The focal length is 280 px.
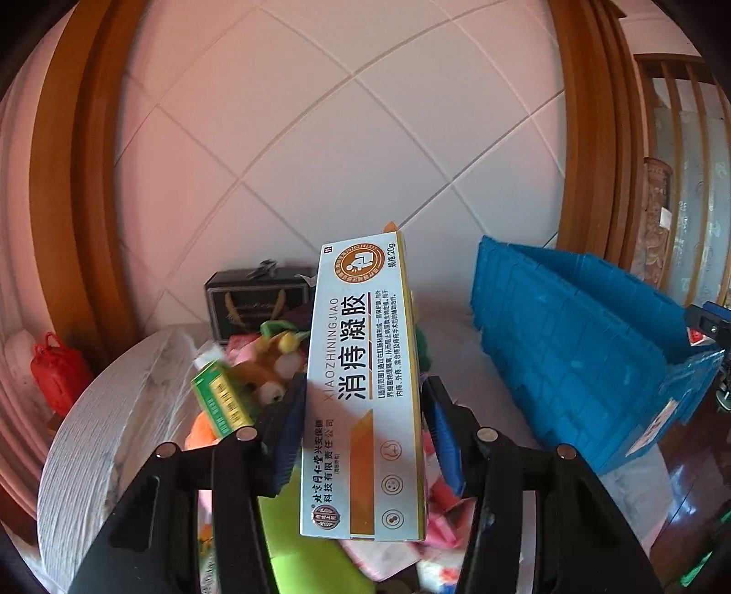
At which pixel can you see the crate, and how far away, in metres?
[570,347], 0.318 metres

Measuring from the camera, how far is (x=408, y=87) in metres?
0.600

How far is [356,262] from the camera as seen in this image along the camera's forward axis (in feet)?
0.486

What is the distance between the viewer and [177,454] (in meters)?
0.063

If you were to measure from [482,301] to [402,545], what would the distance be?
575mm

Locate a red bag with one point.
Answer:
(57, 370)

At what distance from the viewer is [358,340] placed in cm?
11.8

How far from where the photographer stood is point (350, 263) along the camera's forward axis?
0.487 feet

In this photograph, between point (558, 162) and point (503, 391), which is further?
point (558, 162)

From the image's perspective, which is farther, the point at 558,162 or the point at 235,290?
the point at 558,162

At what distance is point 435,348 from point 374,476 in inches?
26.84

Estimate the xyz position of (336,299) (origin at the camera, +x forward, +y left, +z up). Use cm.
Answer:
(13.7, 1.4, 0.5)

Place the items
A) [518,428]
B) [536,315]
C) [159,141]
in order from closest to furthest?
[536,315], [518,428], [159,141]

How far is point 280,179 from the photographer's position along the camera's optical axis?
674 mm

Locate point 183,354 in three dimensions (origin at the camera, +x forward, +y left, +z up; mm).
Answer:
(638, 485, -122)

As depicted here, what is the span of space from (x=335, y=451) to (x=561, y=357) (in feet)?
1.280

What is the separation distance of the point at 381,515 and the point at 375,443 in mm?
27

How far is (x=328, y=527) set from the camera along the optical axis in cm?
7.8

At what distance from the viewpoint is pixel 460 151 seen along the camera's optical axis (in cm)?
70.2
